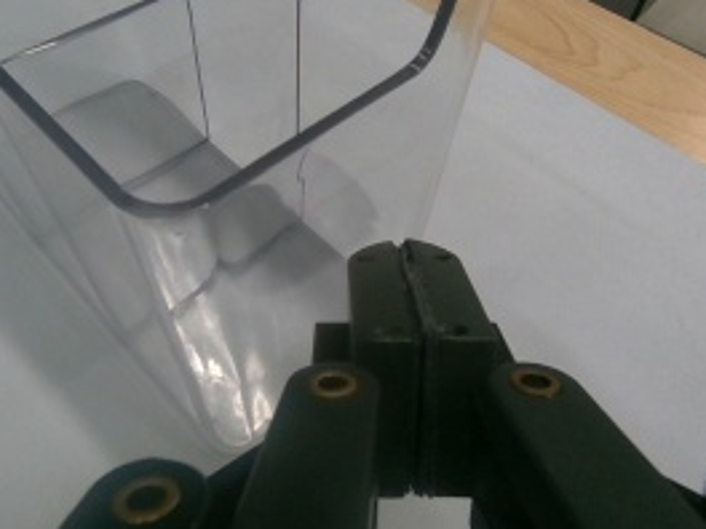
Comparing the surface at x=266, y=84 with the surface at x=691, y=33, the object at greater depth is the surface at x=691, y=33.
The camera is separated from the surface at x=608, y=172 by 19.3 cm.
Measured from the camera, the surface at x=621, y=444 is 6.1 cm away.
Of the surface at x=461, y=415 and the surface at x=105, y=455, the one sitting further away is the surface at x=105, y=455.
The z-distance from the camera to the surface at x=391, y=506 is 12.7 cm.
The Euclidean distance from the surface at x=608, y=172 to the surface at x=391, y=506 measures 13.1 cm.
